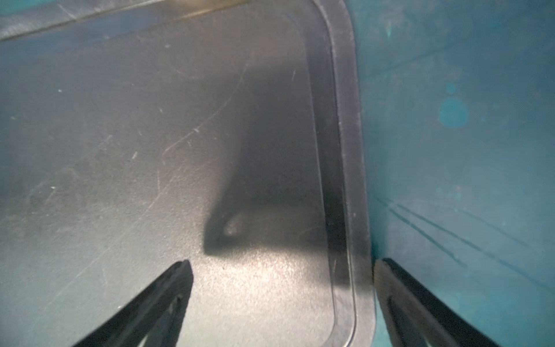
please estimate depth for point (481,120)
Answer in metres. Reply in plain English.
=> Along the camera's viewing axis, point (481,120) is 0.083 metres out.
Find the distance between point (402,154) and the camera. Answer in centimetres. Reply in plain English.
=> The range from the camera to point (402,154) is 8.9 centimetres.
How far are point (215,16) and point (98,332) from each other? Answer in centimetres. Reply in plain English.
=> The distance from point (215,16) to point (98,332) is 11.8 centimetres.
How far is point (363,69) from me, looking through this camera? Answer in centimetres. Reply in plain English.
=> The distance between the lens and point (363,69) is 8.5 centimetres.
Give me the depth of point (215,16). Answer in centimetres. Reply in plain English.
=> The estimated depth of point (215,16) from the camera is 8.8 centimetres.
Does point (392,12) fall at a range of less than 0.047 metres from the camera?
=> No
